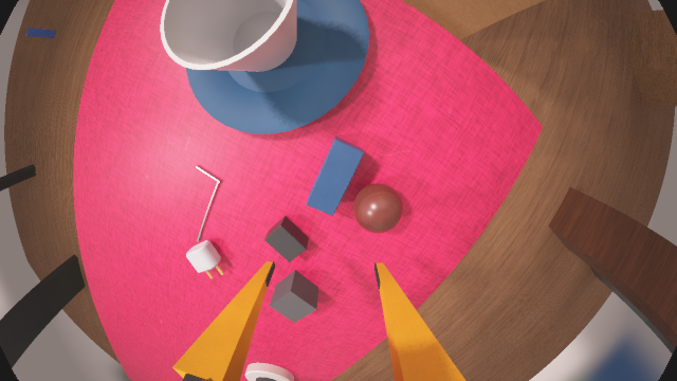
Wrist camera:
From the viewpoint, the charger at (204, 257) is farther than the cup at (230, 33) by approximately 6.1 centimetres.
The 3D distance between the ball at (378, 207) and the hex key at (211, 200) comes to 16.4 centimetres.
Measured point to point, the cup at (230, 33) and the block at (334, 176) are 15.4 centimetres apart.
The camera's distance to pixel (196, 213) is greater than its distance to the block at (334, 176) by 4.2 centimetres.
